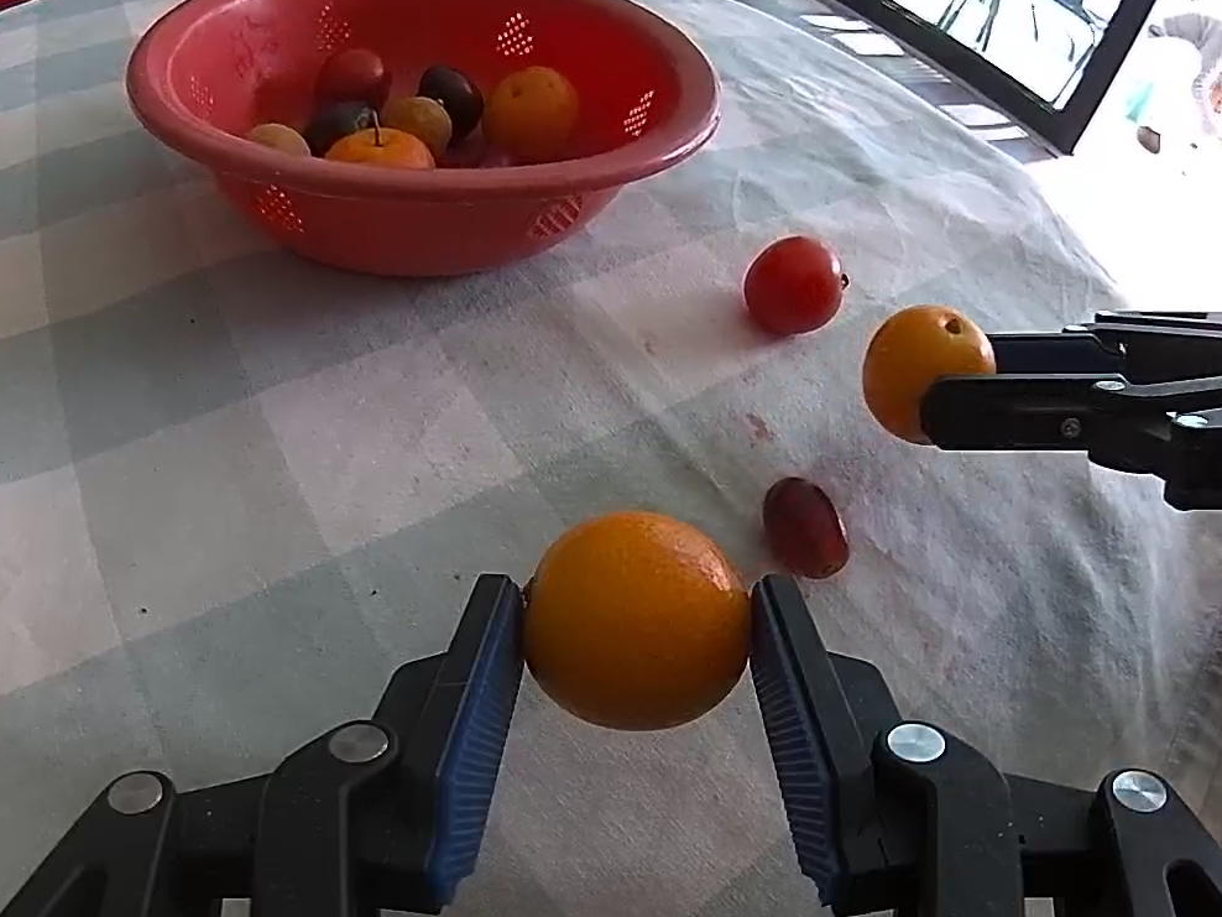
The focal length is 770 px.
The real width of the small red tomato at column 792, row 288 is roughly 3.5 centimeters.
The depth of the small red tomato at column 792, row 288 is 24.1 centimeters.
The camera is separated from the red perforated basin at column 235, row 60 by 23.6 centimeters.
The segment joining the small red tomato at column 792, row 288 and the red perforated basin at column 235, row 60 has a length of 21.9 centimeters.
